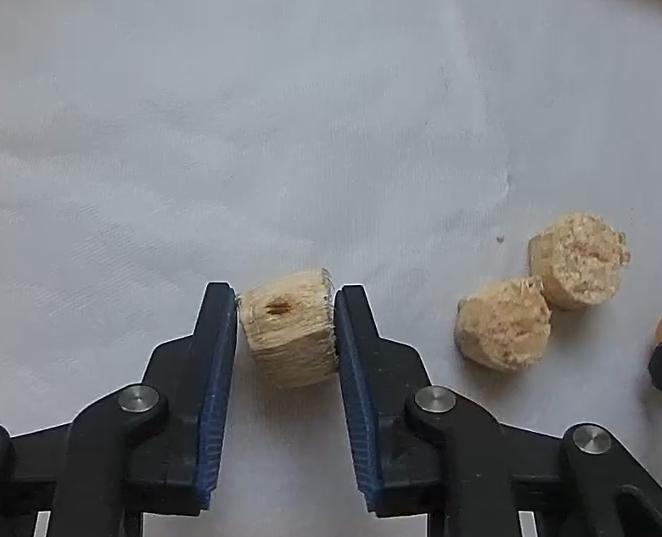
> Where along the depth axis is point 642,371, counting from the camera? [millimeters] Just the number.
162
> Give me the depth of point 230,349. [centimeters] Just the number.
10.7
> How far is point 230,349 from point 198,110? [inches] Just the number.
3.2
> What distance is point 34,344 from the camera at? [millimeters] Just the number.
123
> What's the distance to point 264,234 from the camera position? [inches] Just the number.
5.7
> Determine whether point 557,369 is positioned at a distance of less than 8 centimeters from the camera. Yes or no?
No.
